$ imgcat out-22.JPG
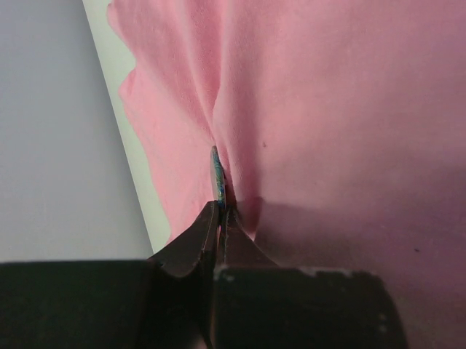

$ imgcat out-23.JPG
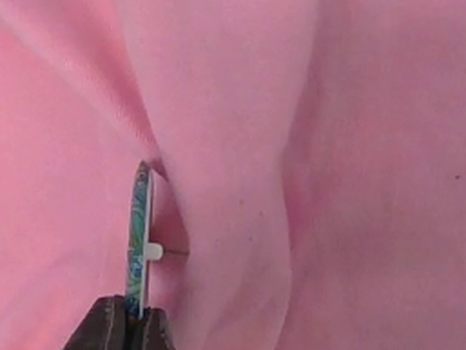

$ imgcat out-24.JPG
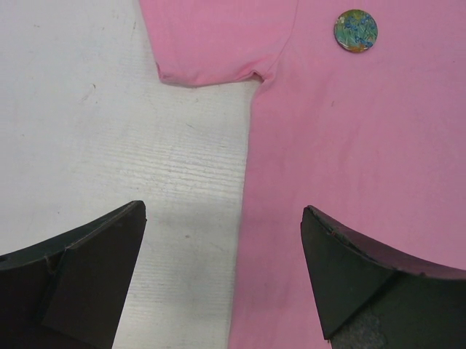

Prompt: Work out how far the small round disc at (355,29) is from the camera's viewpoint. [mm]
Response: approximately 278 millimeters

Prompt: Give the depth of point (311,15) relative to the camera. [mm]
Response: approximately 276 millimeters

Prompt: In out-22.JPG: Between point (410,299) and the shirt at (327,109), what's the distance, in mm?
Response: approximately 58 millimeters

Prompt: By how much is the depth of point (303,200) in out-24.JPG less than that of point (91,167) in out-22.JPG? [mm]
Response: 269 millimeters

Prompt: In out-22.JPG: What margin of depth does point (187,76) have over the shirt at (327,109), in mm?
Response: approximately 77 millimeters

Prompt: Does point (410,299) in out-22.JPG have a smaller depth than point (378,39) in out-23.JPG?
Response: yep

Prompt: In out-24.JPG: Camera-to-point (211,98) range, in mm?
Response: approximately 261 millimeters

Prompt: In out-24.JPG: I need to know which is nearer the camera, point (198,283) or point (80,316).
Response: point (80,316)

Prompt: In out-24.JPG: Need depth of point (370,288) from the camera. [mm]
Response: approximately 74 millimeters

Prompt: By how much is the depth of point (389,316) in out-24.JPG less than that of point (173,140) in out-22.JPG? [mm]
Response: 145 millimeters

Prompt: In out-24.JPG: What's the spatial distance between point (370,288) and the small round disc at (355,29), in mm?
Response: approximately 282 millimeters

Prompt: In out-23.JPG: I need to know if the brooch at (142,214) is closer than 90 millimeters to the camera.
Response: nope

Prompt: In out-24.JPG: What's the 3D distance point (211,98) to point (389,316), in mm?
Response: approximately 229 millimeters

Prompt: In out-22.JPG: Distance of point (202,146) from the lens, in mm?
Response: approximately 176 millimeters

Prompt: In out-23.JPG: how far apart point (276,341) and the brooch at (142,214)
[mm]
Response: approximately 79 millimeters

